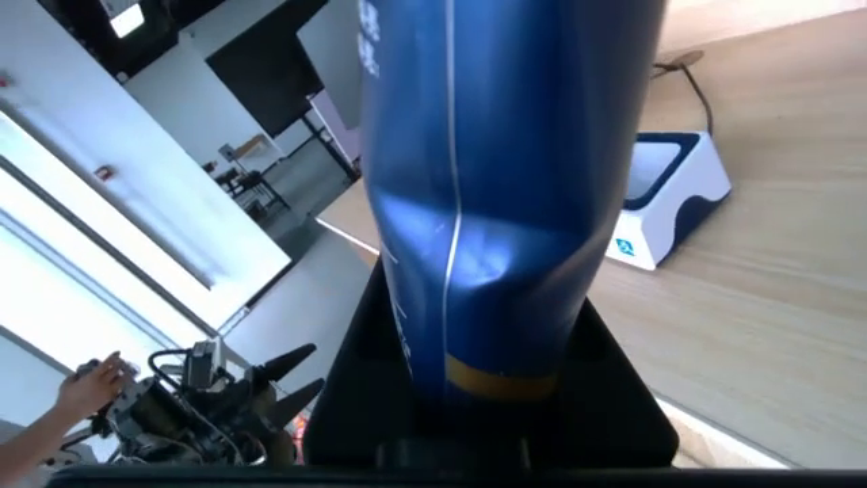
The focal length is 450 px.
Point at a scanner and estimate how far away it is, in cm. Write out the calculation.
Location: (665, 197)
Edge pixels: (656, 267), (691, 132)
Size in pixels = √((691 − 656)² + (267 − 132)²) = 139 px
Physical size ≈ 12.2 cm
Distance from the camera = focal length × physical size / size in pixels = 450 × 12.2 / 139 = 39.5 cm
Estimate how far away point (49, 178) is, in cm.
291.7
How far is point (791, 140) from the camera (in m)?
0.403
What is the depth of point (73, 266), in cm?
300.9
